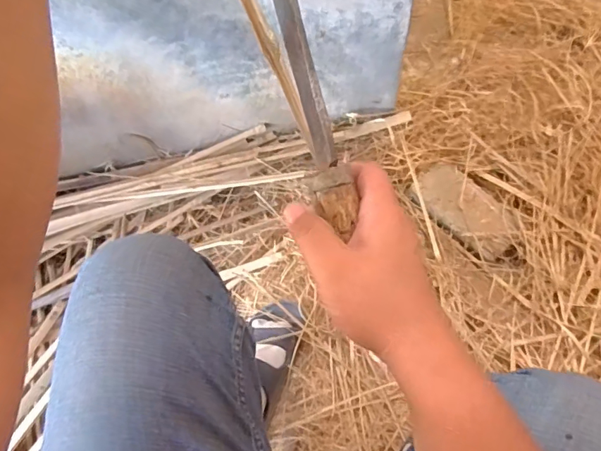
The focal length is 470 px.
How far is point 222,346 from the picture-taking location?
1.473 ft

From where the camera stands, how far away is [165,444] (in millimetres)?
389

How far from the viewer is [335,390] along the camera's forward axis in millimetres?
763

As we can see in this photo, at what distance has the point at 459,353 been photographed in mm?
275

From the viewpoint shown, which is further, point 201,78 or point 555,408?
point 201,78

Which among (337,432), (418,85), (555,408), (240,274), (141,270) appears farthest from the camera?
(418,85)

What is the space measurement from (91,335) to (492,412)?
31.7cm

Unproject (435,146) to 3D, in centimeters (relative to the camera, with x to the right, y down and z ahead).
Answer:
(26.7, -15.5, 92.6)

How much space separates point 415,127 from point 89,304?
745 millimetres

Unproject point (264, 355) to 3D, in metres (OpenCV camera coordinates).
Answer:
(-0.058, 0.209, 0.756)

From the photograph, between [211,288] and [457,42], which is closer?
[211,288]

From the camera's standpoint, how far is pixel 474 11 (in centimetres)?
115.6

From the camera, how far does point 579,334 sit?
0.719 meters

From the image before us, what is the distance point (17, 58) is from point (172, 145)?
2.781 ft

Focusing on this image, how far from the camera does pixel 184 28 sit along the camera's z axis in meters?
0.743

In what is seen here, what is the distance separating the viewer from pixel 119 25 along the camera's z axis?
28.19 inches

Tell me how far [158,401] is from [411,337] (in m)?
0.237

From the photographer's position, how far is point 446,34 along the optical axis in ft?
3.713

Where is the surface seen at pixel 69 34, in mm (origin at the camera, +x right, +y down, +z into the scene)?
(-343, -283, 697)

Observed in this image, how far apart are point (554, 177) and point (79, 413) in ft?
2.712

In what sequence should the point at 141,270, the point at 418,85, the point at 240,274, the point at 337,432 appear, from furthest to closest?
the point at 418,85 > the point at 240,274 > the point at 337,432 > the point at 141,270

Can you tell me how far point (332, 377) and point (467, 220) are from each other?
0.370 meters

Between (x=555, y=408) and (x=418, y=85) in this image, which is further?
(x=418, y=85)
